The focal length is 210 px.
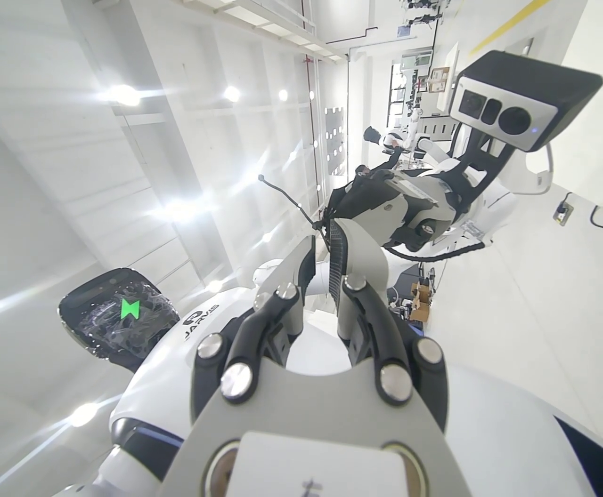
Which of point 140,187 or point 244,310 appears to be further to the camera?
point 140,187

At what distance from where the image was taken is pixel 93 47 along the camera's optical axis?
3.112 metres

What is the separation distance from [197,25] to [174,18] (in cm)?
43.4

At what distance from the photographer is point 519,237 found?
1.666 m

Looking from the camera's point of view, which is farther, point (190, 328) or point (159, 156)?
point (159, 156)

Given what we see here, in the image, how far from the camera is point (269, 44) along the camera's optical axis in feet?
17.632

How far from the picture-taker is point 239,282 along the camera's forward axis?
17.663 ft

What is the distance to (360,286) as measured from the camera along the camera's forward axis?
0.086 metres

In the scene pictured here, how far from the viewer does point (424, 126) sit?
3203mm

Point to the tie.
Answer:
(291, 198)

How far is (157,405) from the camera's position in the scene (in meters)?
0.286

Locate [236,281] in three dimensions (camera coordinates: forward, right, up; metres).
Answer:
(5.267, -2.082, -1.228)

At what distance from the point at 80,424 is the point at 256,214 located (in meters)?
4.785

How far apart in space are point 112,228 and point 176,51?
3327 mm

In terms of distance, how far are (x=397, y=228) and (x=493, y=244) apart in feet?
8.193

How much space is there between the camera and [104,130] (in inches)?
129.90

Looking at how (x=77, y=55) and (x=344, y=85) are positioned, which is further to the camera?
(x=344, y=85)

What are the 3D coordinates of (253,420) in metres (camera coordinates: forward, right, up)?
(0.050, -0.016, -0.045)
